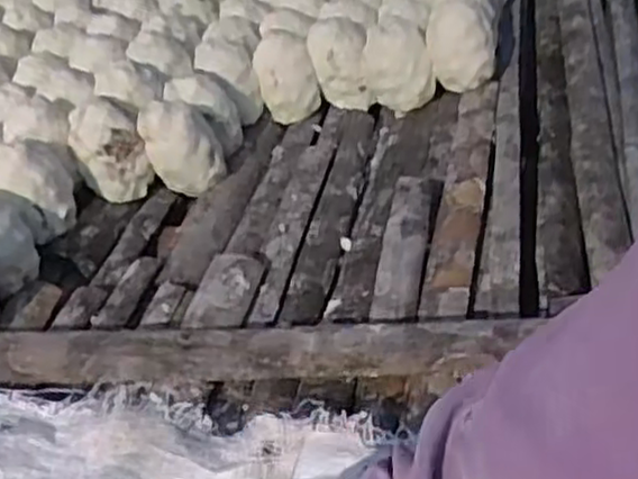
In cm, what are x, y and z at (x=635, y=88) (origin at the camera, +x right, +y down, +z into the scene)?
(36.5, -17.5, 92.8)

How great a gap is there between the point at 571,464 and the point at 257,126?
2.542 ft

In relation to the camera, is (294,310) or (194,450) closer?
(194,450)

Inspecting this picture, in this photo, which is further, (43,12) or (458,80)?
(43,12)

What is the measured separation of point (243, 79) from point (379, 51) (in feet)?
0.550

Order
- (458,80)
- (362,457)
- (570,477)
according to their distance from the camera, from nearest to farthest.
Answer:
(570,477) → (362,457) → (458,80)

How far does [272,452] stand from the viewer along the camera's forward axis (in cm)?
60.2

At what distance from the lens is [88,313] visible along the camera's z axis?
816 mm

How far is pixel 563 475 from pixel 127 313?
0.574 m

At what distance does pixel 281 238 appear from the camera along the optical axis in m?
0.820

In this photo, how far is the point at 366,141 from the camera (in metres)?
0.947

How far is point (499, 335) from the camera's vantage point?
2.032 ft

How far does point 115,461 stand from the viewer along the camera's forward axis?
638 mm

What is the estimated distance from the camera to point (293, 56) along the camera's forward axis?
1.013 meters

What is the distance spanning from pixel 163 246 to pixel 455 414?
1.925 ft

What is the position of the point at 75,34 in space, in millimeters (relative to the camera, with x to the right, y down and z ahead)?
(-305, -259, 1068)

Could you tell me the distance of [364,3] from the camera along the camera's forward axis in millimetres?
1064

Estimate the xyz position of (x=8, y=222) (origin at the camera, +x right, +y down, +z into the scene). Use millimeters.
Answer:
(-296, -17, 813)

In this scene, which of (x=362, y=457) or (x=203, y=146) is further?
(x=203, y=146)

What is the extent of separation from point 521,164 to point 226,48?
1.270 ft

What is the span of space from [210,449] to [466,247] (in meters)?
0.297

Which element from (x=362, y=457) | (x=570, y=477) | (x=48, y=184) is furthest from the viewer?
(x=48, y=184)

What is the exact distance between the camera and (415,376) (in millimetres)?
635
